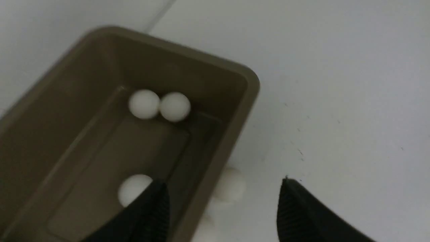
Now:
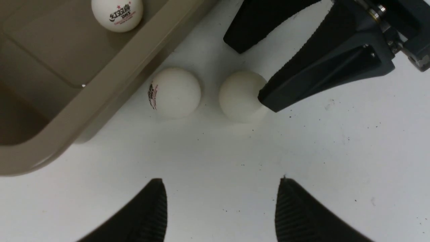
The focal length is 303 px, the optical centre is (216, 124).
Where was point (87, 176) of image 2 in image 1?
out of view
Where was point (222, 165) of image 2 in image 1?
out of view
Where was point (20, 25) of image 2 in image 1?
[85, 231]
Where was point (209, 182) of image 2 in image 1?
out of view
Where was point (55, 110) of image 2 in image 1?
out of view
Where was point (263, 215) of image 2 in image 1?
out of view
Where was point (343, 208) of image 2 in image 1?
out of view
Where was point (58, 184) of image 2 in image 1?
out of view
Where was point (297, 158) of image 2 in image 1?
out of view
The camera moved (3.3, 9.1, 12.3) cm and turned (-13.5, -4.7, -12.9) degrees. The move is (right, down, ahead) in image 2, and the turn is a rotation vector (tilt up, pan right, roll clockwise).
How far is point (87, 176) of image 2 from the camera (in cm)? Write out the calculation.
Match in image 1: out of view, so can't triangulate
Depth: about 23.4 cm
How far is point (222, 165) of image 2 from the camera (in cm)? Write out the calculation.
Match in image 1: out of view, so can't triangulate
Depth: about 24.0 cm
